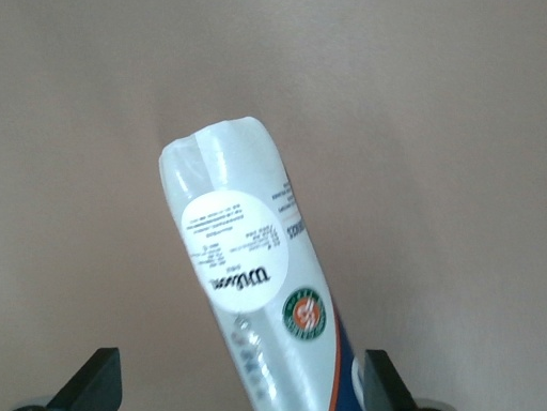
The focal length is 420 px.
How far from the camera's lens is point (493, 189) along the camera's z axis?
10.85 inches

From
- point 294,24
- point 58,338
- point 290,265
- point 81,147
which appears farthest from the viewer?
point 58,338

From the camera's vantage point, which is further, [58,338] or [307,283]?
[58,338]

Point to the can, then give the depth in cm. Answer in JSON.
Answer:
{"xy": [255, 309], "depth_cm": 22.7}

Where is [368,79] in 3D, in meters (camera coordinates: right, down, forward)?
(0.063, -0.083, 0.277)

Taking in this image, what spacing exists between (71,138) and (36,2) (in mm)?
99

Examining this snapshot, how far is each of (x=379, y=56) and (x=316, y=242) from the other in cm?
13.2

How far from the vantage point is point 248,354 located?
234 millimetres

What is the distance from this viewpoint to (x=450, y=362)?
294 millimetres

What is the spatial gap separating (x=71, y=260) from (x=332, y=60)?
0.810 feet

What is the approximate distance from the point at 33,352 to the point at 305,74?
31.1 centimetres

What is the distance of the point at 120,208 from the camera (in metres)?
0.31

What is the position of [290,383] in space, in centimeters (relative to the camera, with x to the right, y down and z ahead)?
(0.9, 10.1, 23.2)

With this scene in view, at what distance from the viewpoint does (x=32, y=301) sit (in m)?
0.33

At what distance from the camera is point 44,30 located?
30.1 cm

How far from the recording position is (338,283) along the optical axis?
0.974 feet

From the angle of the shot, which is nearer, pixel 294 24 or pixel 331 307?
pixel 331 307

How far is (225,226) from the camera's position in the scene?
8.78 inches
